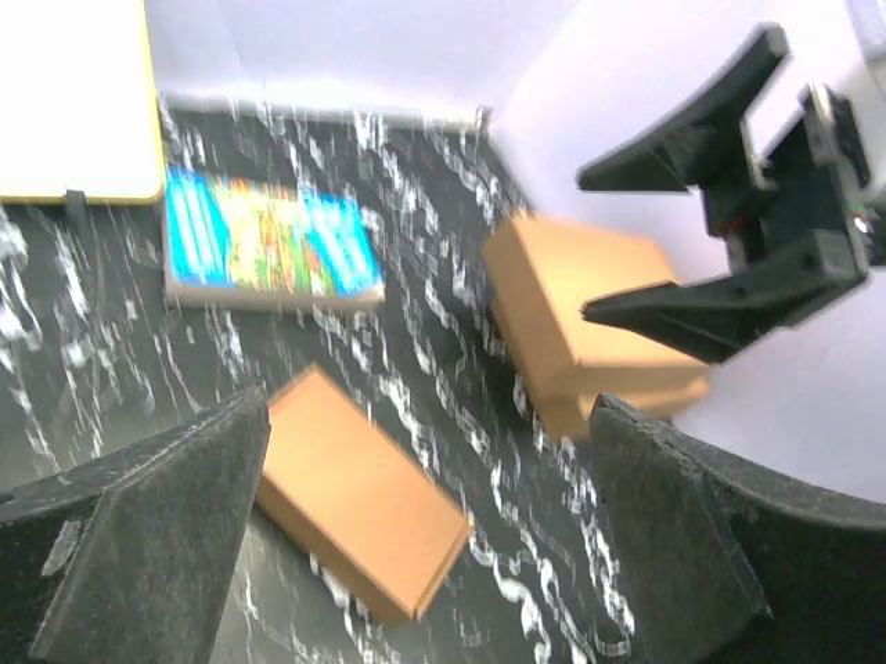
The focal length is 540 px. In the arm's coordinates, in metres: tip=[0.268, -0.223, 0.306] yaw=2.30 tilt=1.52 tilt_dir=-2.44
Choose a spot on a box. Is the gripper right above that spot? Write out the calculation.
Box: pixel (339, 487)
Going straight down, the gripper lands at: (192, 595)
Gap right in the picture: about 0.075 m
Gap up in the picture: about 0.074 m
Picture right, in the arm's axes = (cos(yaw), sin(yaw)) = (cos(2.30), sin(2.30)) = (-0.666, 0.746)
Picture up, in the arm's axes = (-sin(yaw), cos(yaw)) = (-0.746, -0.666)
Move = gap right * picture right + gap up * picture up = 0.075 * (-0.666, 0.746) + 0.074 * (-0.746, -0.666) = (-0.105, 0.007) m
Goal = tip + move = (0.268, -0.223) + (-0.105, 0.007) = (0.163, -0.216) m
Length of the move = sqrt((-0.105)^2 + 0.007^2) = 0.105 m
Lined up (within 0.02 m)? 0.105 >= 0.02, so no
